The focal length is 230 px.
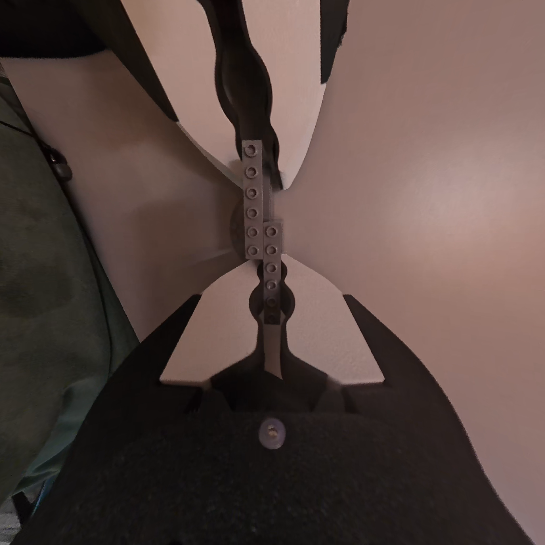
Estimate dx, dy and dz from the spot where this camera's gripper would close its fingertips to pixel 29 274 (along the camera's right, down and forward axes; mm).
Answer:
(-155, 10, 2)

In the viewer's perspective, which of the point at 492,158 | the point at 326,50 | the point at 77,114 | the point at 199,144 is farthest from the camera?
the point at 77,114

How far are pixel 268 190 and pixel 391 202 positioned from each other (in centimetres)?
8.2

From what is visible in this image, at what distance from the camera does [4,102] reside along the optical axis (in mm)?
150

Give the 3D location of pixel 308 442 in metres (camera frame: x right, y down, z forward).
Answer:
(0.008, 0.036, 0.048)

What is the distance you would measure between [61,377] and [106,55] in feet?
0.72

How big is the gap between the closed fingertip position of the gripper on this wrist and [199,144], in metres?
0.07

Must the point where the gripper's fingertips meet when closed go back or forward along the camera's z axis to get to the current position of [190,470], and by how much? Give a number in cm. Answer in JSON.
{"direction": "back", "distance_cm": 10.0}

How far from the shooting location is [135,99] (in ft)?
0.51

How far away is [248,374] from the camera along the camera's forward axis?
0.07 meters

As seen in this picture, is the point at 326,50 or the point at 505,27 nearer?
the point at 326,50

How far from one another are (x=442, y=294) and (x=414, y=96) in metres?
0.12

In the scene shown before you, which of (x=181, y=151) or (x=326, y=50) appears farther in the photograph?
(x=181, y=151)

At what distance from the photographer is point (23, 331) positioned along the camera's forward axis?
143 mm

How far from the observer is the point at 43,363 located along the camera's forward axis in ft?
0.49

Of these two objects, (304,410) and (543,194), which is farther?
(304,410)

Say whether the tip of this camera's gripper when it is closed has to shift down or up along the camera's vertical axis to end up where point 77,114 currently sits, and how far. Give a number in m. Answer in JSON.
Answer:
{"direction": "up", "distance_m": 0.104}

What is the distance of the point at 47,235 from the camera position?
0.15 meters

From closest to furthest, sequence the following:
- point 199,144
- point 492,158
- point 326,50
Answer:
point 326,50 < point 199,144 < point 492,158

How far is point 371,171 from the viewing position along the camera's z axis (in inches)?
5.68

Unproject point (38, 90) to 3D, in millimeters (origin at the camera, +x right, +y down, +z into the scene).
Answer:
(-168, -130, 164)

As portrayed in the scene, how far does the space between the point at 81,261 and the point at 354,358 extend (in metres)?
0.19

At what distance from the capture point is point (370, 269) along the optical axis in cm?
15.9

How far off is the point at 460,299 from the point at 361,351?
0.13 m

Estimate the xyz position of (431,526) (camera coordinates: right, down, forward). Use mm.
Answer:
(26, 42, 38)

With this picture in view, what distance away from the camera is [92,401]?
0.18m

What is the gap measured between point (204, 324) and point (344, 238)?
0.372 ft
